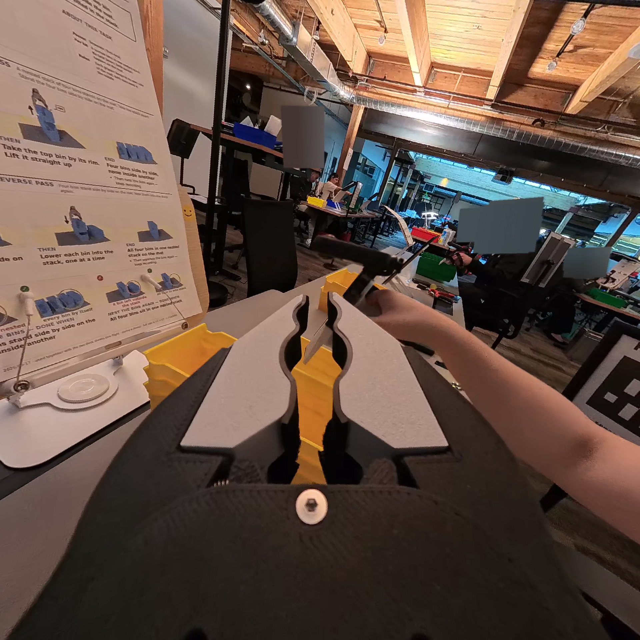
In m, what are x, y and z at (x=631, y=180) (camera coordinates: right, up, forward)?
(5.500, 2.472, 4.746)

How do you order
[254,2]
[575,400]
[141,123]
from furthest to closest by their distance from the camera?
[254,2]
[575,400]
[141,123]

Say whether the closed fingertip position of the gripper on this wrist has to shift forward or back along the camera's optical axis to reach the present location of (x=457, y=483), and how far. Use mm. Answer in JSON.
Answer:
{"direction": "back", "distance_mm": 96}

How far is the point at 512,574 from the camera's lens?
42mm

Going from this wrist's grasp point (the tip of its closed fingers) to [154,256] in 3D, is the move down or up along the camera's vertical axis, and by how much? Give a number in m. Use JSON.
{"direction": "up", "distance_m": 0.078}

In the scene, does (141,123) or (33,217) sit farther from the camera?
(141,123)

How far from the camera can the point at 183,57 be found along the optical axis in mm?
4030

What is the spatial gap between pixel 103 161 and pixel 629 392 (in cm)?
108.3

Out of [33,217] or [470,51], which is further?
[470,51]

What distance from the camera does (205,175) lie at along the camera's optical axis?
190.74 inches

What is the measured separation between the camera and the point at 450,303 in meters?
1.655

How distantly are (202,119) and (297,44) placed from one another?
1.998 meters

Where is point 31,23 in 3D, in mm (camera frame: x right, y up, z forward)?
(-282, 290, 263)

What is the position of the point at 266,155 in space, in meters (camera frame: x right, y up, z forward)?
(-0.452, 1.388, 2.270)

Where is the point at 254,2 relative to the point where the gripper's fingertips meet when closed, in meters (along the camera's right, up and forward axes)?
(-0.369, 1.786, 1.368)

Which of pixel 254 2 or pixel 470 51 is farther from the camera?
pixel 470 51

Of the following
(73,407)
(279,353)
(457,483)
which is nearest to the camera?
(457,483)

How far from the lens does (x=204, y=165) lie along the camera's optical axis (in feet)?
15.584

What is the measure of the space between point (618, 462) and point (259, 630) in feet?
1.384

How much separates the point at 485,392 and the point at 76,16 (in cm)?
63.5

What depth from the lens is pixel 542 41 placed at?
3.523 meters

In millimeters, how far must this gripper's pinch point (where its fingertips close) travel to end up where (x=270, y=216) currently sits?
1119

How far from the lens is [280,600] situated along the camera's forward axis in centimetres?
4.0

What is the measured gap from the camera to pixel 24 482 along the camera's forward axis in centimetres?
31.2

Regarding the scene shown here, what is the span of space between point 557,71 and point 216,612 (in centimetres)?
653.8

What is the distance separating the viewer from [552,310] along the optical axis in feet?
12.771

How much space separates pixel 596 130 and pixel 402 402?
6772 millimetres
